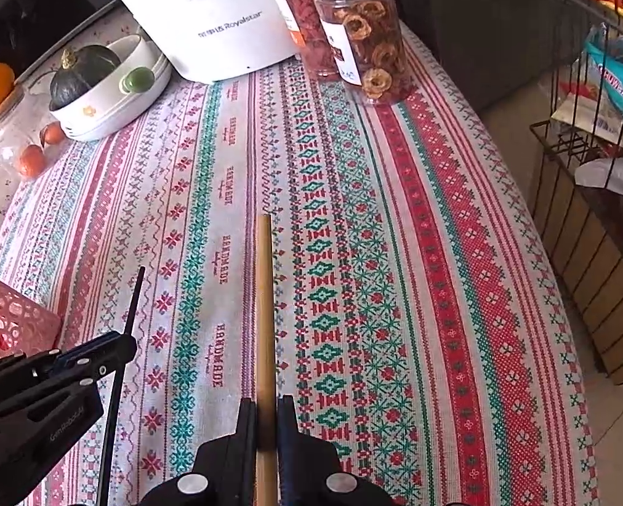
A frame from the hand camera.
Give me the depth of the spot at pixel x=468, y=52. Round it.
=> 53 centimetres
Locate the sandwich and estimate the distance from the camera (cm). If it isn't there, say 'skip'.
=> skip
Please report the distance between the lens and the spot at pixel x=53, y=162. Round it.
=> 45 centimetres
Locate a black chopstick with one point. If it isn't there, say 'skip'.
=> x=135, y=303
